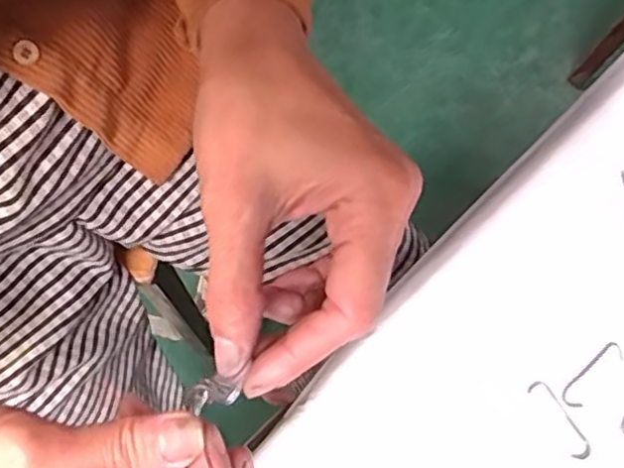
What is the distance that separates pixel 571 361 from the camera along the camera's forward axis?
1.087ft

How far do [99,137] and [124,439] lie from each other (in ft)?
0.697

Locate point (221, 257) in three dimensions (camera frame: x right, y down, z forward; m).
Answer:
(-0.029, 0.007, 0.208)

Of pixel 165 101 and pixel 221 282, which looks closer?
pixel 221 282

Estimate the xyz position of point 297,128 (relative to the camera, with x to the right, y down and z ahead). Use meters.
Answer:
(-0.005, -0.034, 0.207)

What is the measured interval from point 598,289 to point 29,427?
0.282 metres

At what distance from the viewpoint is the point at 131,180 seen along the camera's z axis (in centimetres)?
41.2

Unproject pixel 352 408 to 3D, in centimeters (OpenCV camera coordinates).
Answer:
(2.0, 8.6, 32.5)

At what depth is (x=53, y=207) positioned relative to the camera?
0.373m

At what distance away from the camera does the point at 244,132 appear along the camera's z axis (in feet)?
0.683

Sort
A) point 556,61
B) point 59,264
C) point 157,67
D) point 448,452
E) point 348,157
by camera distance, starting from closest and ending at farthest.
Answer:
point 348,157, point 448,452, point 157,67, point 59,264, point 556,61

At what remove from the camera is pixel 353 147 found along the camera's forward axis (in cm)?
20.5

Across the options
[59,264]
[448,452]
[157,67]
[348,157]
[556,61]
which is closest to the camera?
[348,157]

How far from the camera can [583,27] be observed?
1297 mm

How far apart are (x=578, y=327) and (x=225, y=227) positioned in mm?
215

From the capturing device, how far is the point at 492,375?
12.98 inches

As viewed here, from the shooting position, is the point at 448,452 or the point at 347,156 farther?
the point at 448,452

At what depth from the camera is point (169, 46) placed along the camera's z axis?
380 millimetres

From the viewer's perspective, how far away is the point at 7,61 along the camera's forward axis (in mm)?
299

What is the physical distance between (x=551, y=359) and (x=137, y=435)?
0.218 metres

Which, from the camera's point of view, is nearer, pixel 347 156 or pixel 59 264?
pixel 347 156

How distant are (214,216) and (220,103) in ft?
0.122

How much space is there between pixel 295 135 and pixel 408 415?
0.580 feet
